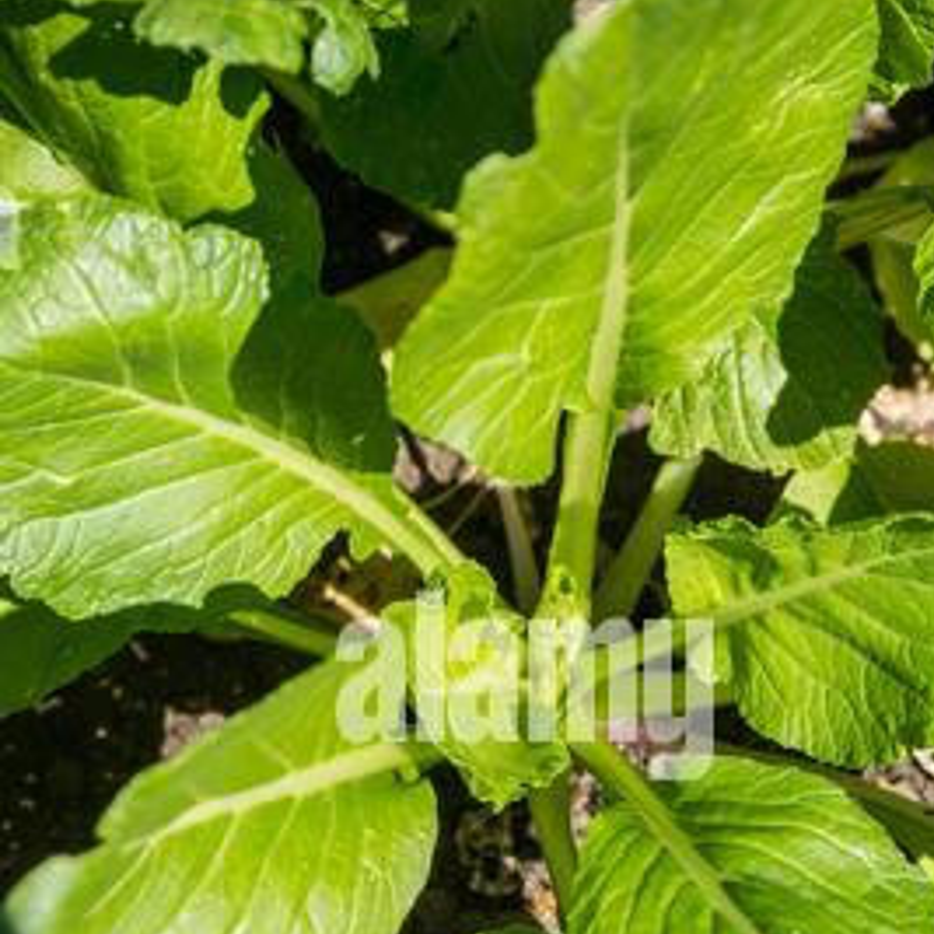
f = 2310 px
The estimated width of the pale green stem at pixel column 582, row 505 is 1 cm.
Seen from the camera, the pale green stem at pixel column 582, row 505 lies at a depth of 62 cm.
